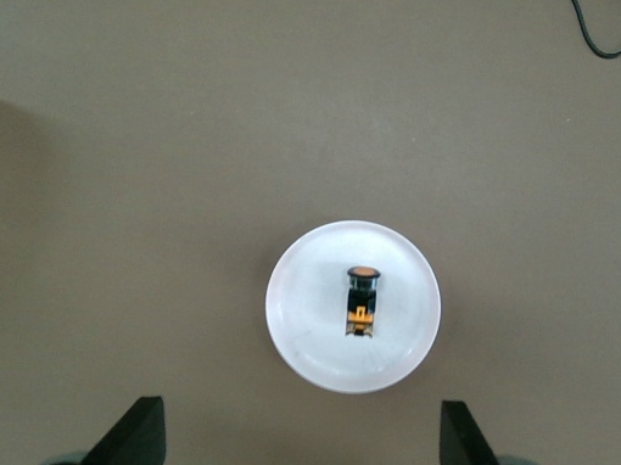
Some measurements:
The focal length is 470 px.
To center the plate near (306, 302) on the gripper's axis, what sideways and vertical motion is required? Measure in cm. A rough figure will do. Go 2 cm to the left and 5 cm down.
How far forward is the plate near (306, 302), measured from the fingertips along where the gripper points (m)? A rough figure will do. About 0.35 m along the axis.
